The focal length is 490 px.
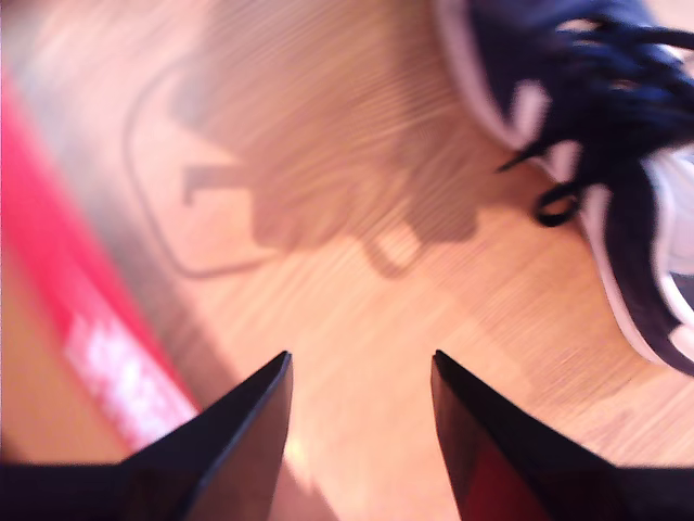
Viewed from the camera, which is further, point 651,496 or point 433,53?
point 433,53

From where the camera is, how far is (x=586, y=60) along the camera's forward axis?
0.214 metres

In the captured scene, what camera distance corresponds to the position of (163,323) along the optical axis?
0.274 metres

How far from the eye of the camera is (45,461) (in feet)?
0.862

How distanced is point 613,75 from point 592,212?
59mm

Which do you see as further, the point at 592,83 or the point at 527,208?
the point at 527,208

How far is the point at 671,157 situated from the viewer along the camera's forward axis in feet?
0.659

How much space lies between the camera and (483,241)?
0.285m

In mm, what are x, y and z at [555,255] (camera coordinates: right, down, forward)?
(117, -3, 287)

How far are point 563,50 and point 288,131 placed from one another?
0.471 feet

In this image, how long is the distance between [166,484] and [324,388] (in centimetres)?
22.0

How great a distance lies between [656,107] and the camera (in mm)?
203

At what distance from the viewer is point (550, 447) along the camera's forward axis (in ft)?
0.275

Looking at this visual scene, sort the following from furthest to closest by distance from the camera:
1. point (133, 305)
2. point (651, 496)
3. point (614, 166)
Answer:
point (133, 305), point (614, 166), point (651, 496)

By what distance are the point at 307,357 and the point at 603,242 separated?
16.3 centimetres

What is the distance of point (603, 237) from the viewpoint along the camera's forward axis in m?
0.226

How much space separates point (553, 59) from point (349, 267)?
0.144 metres

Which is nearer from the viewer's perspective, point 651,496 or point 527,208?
point 651,496

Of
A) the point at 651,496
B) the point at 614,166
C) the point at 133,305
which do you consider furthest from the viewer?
the point at 133,305

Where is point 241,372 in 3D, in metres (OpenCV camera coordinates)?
(-0.063, 0.063, 0.276)

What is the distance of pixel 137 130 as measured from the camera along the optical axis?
0.899 ft

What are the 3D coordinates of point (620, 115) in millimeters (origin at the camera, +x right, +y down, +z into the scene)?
(110, -60, 204)

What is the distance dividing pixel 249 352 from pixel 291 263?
0.055m
